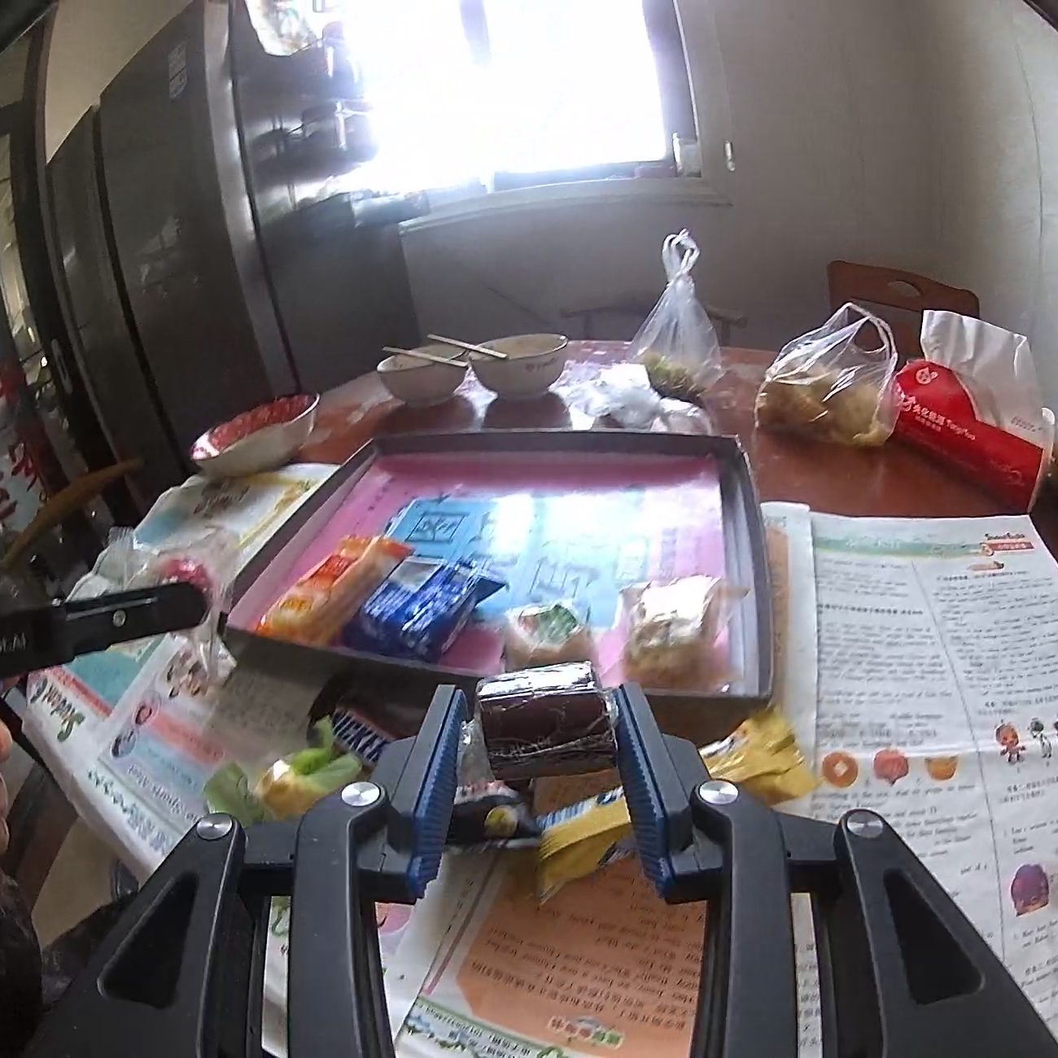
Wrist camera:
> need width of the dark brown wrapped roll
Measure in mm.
28 mm
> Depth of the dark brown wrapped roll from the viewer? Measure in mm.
107 mm
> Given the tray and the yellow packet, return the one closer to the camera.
the yellow packet
